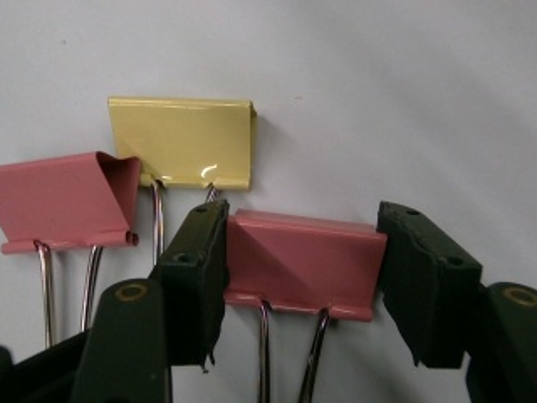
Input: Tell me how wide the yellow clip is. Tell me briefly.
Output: It measures about 1.0 inches.
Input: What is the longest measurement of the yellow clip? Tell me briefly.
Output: I'd put the yellow clip at 1.6 inches.
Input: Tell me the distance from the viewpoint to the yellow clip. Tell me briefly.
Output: Depth: 4.2 inches.
